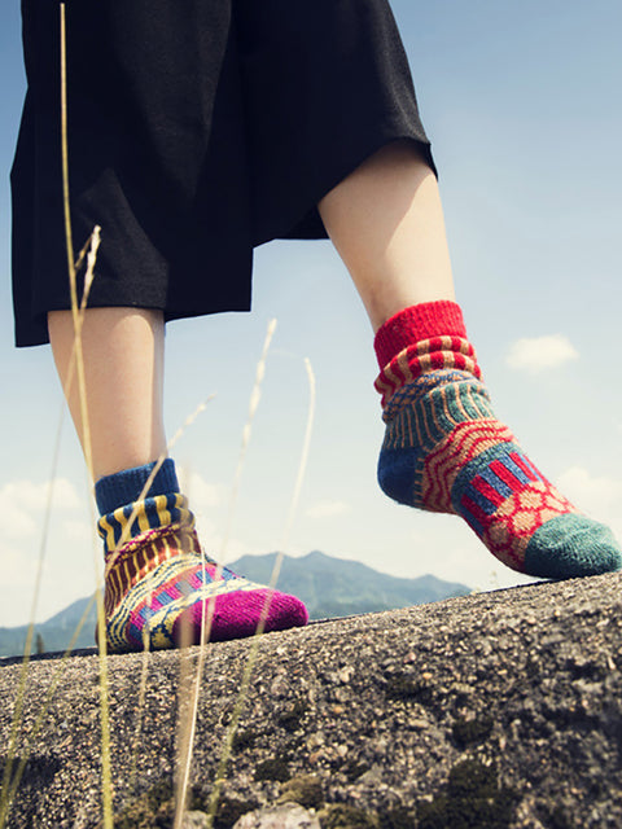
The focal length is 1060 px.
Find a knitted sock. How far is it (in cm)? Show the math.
Pixel: (174, 573)
Endpoints: (96, 495), (249, 635)
Apparent size = √((249 − 96)² + (635 − 495)²) = 207 px
True size ≈ 18.8 cm
Depth = focal length × true size ÷ apparent size = 1060 × 18.8 ÷ 207 = 96.3 cm
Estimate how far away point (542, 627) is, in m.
0.702
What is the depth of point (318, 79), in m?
1.005
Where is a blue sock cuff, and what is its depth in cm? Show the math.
Pixel: (134, 486)
Endpoints: (95, 498), (175, 472)
Apparent size = √((175 − 95)² + (498 − 472)²) = 84 px
True size ≈ 7.9 cm
Depth = focal length × true size ÷ apparent size = 1060 × 7.9 ÷ 84 = 99.7 cm
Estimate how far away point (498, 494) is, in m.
0.937
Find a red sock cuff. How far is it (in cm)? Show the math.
Pixel: (417, 328)
Endpoints: (373, 346), (460, 310)
Apparent size = √((460 − 373)² + (346 − 310)²) = 94 px
True size ≈ 8.6 cm
Depth = focal length × true size ÷ apparent size = 1060 × 8.6 ÷ 94 = 97.0 cm
